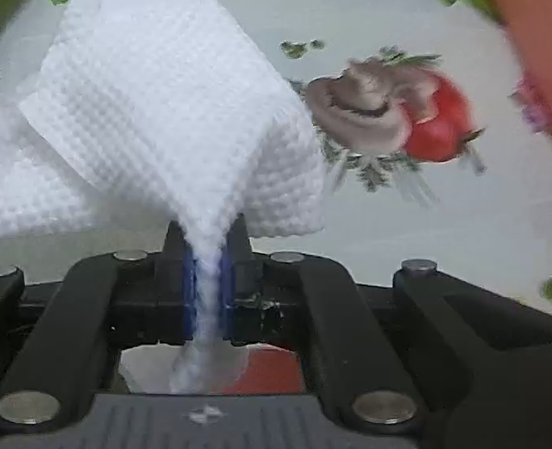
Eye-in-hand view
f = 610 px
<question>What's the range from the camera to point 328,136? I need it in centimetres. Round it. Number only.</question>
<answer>30</answer>
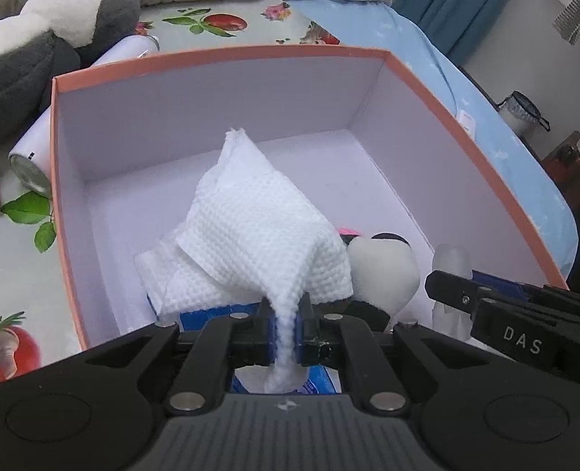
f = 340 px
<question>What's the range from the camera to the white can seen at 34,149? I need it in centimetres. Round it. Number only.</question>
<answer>21</answer>
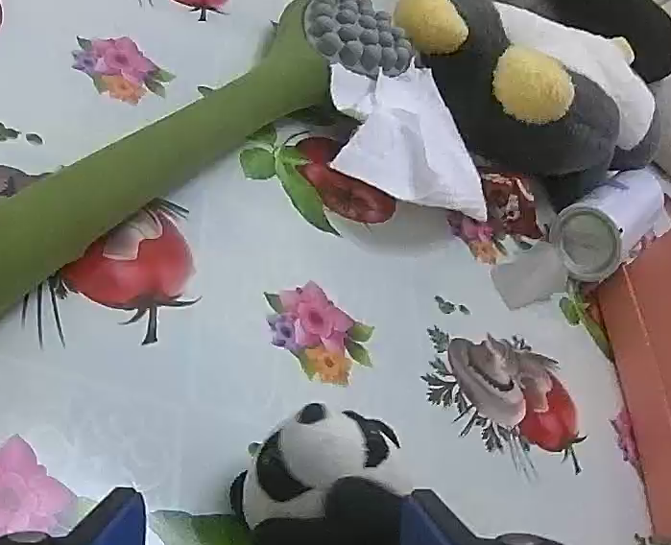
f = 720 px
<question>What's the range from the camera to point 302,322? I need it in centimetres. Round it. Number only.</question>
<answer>33</answer>
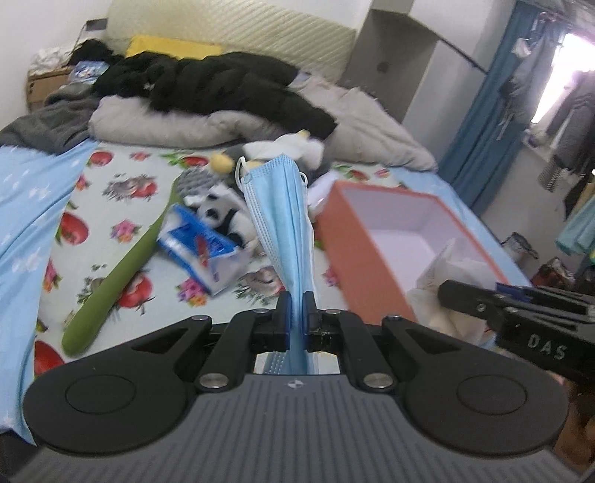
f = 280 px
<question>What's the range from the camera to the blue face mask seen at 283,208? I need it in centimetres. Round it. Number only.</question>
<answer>19</answer>
